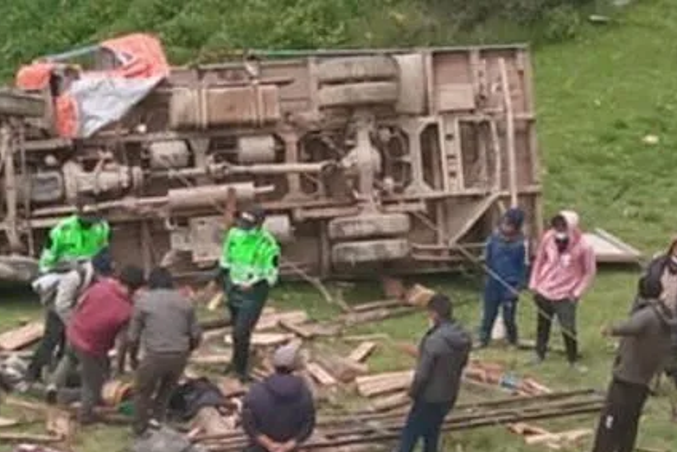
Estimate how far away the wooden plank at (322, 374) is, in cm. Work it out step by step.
Endpoints: (306, 362), (333, 385)
True size ≈ 35.1 cm
Apparent size = √((333 - 306)² + (385 - 362)²) = 35 px
Focal length ≈ 2020 px
Distance from the camera = focal length × true size / apparent size = 2020 × 35.1 / 35 = 2025.8 cm
